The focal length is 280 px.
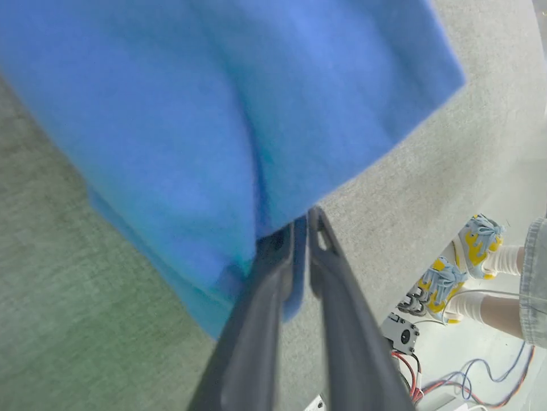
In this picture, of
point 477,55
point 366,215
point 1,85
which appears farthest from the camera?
point 477,55

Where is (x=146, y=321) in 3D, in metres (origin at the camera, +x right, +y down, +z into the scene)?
(-0.043, 0.039, 0.097)

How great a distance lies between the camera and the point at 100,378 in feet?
0.30

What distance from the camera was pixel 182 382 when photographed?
108 millimetres

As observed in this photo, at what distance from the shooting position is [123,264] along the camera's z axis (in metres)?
0.09

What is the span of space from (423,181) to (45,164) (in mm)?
192

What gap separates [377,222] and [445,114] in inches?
3.95

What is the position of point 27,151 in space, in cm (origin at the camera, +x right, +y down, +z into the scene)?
(-6.5, -1.4, 7.5)

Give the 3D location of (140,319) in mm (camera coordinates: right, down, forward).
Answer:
(-44, 38, 96)

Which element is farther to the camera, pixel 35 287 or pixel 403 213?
pixel 403 213

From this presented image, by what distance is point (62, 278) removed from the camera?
83 millimetres

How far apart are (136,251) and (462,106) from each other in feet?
0.77

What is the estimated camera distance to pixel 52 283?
0.08m

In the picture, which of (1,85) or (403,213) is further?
(403,213)

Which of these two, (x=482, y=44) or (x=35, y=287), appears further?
(x=482, y=44)

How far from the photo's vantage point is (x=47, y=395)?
8.5 centimetres

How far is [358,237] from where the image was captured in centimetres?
15.3

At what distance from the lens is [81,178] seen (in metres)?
0.08

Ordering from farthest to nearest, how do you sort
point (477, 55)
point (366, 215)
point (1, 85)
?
point (477, 55)
point (366, 215)
point (1, 85)

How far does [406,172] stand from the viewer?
6.64 inches

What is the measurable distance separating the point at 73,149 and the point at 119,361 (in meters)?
0.07

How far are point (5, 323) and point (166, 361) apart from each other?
1.94 inches

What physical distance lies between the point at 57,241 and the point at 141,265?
2.4 centimetres
